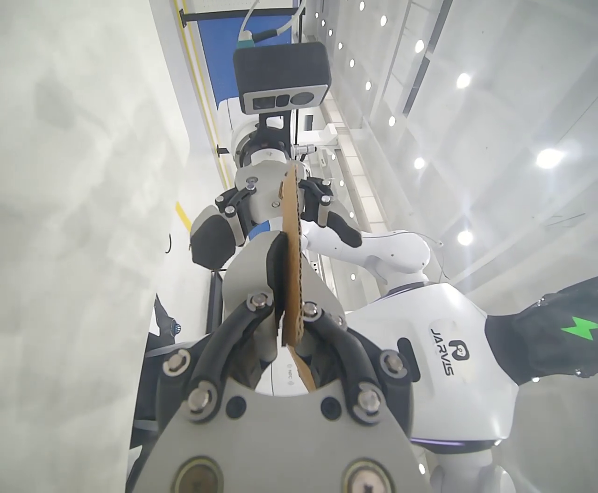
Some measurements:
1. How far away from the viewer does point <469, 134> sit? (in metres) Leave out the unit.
3.38
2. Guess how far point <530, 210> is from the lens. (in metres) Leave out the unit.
2.81
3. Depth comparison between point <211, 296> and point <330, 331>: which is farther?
point <211, 296>
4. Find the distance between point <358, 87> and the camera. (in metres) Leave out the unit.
5.34
